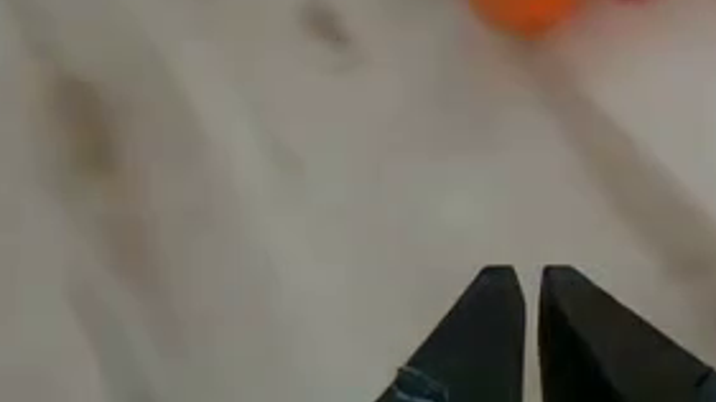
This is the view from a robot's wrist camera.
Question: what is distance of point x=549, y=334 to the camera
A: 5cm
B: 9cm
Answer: B: 9cm

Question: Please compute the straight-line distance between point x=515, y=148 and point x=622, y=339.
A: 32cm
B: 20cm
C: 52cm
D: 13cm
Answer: D: 13cm

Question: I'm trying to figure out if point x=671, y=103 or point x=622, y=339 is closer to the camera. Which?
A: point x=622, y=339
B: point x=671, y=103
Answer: A: point x=622, y=339

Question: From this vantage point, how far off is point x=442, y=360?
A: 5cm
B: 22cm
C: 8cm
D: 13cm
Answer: C: 8cm

